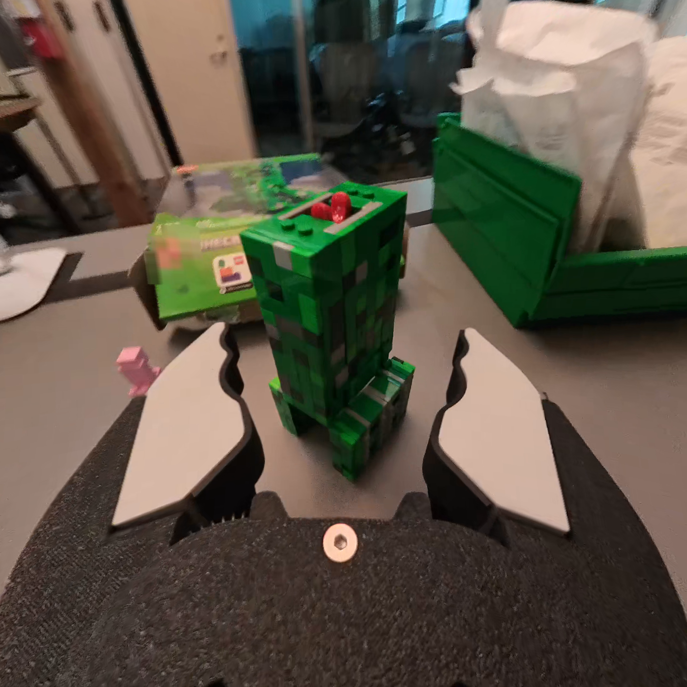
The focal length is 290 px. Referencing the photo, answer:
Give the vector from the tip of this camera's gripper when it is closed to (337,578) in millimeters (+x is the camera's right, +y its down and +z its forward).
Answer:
(-1, 46, -98)

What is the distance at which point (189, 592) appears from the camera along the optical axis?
44mm

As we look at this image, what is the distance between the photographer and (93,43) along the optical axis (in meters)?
2.31

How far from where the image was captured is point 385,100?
2.72m

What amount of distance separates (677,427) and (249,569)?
0.29 meters

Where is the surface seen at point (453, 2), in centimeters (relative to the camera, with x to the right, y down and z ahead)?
(142.8, -440.8, 372.8)

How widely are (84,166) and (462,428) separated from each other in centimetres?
406.9

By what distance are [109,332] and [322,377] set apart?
10.75 inches

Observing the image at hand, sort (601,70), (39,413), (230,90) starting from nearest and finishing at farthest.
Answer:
1. (601,70)
2. (39,413)
3. (230,90)

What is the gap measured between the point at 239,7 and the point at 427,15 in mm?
2223

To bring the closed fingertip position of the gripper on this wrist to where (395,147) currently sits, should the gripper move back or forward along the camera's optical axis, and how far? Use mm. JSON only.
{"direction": "forward", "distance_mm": 2886}

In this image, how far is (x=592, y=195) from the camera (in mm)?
193

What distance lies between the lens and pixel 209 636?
0.130 feet

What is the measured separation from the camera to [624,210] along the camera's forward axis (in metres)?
0.22

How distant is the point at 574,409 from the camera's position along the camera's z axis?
210 mm

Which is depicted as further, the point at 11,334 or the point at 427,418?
the point at 11,334

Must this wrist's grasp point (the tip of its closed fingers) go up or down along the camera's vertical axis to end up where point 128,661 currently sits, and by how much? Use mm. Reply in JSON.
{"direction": "down", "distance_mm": 51}

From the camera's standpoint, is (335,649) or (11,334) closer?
(335,649)

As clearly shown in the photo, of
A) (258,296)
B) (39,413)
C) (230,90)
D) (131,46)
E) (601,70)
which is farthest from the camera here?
(230,90)

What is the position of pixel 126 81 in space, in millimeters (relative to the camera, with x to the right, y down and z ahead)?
(-1897, -2290, 2515)

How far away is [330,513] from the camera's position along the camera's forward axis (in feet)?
0.55

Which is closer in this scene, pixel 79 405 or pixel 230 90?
pixel 79 405

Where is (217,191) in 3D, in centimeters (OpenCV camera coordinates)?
(-14.8, -17.9, 33.9)

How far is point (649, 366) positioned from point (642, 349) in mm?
22

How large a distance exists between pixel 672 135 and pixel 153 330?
1.755 ft

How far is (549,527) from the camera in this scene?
0.06 metres

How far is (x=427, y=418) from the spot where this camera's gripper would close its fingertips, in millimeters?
109
